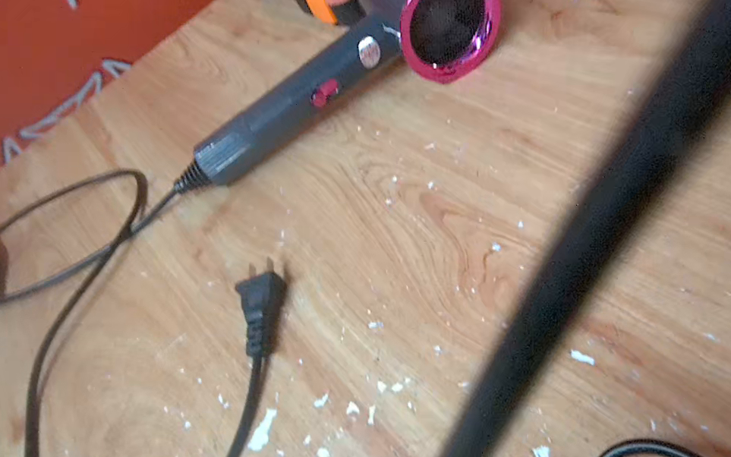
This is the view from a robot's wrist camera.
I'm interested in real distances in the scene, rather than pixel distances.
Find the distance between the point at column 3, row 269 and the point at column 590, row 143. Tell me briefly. About 47.0 centimetres, straight-line.
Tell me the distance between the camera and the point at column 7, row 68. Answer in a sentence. The camera is 59.0 centimetres from the point at column 7, row 68.
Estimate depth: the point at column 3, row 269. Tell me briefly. 45.4 centimetres or so.
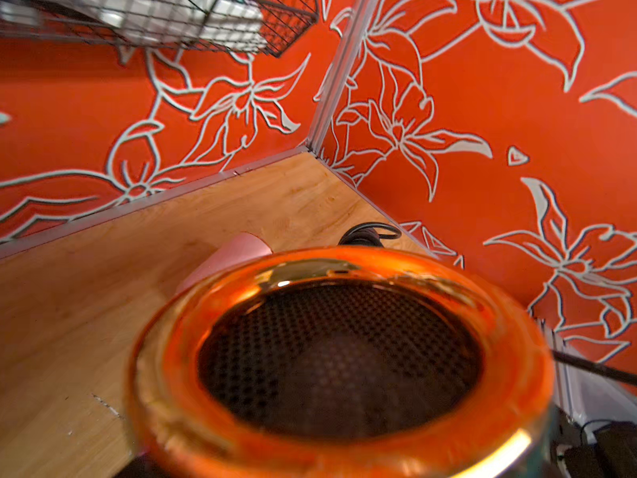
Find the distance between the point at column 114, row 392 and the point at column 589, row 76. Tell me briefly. About 79.1 centimetres, straight-line.
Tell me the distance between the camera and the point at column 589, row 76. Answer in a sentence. The camera is 41.3 centimetres from the point at column 589, row 76.
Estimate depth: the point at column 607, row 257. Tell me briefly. 49.7 centimetres or so.
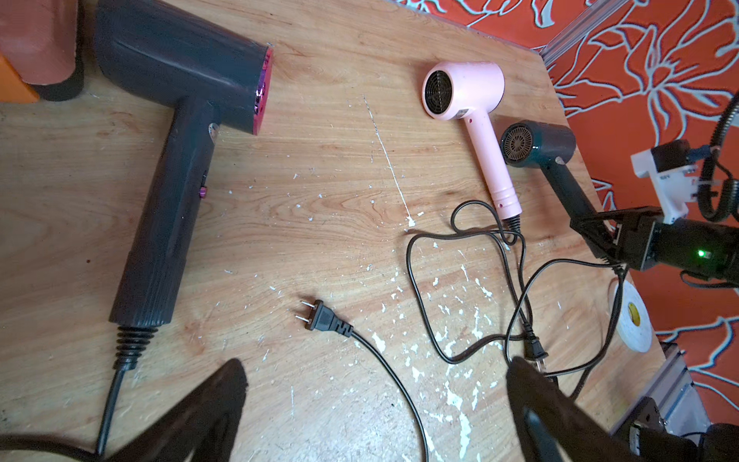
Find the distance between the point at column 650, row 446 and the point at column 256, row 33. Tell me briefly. About 78.1 centimetres, straight-line.
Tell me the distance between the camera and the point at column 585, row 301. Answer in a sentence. The camera is 45.9 centimetres from the point at column 585, row 301.
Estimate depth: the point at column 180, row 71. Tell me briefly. 19.7 centimetres or so.
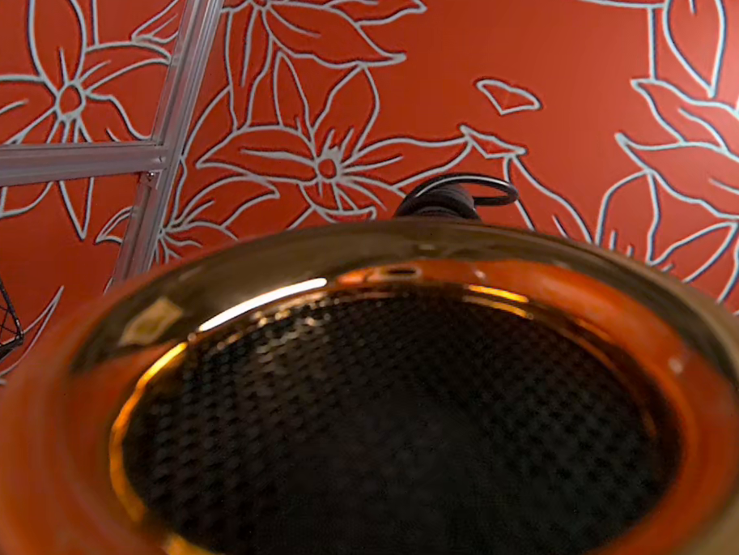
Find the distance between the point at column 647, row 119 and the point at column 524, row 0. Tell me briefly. About 21.1 centimetres, straight-line.
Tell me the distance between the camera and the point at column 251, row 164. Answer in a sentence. The camera is 78.6 centimetres from the point at column 251, row 164.
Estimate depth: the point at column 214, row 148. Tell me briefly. 79.3 centimetres or so.
